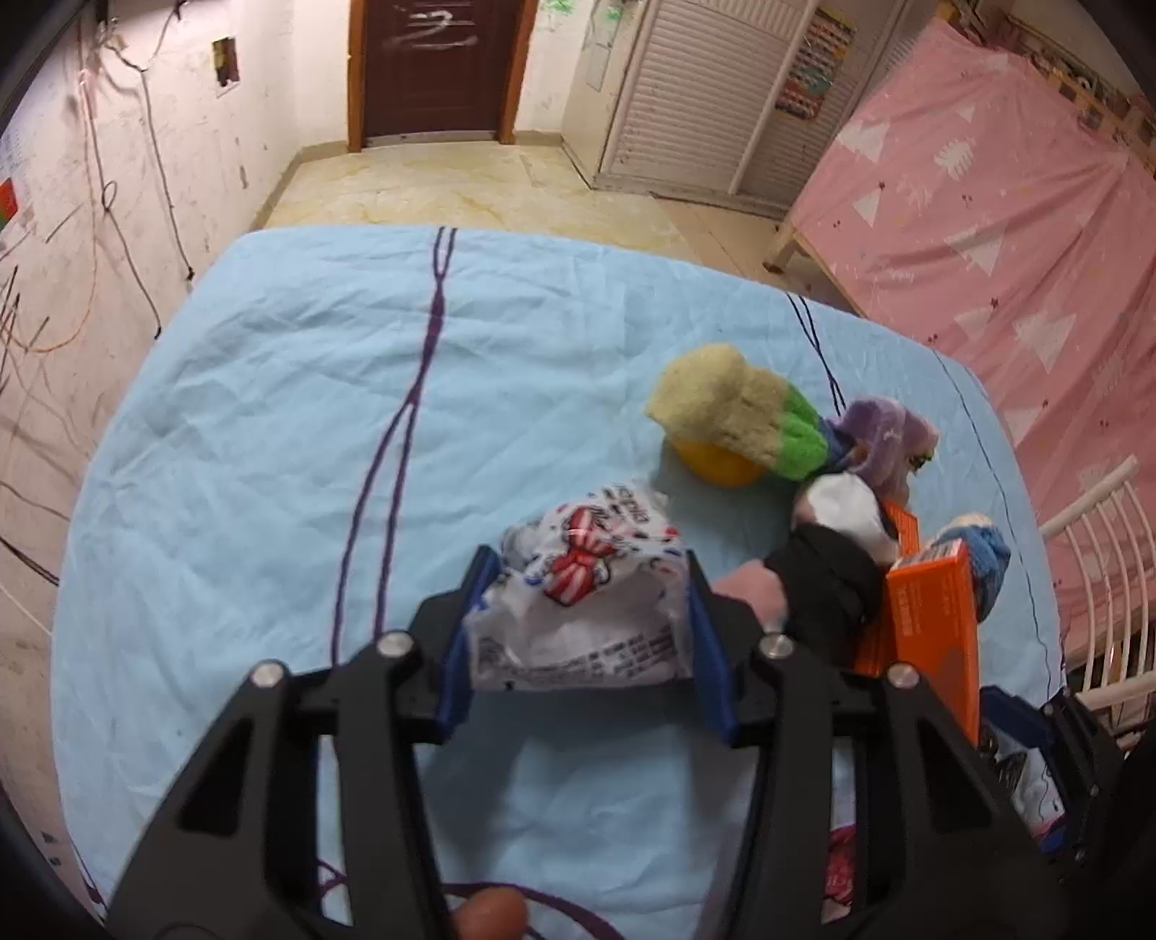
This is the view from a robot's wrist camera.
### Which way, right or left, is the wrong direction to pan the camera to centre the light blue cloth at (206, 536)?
Right

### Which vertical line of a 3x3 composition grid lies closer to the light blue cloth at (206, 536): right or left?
Left

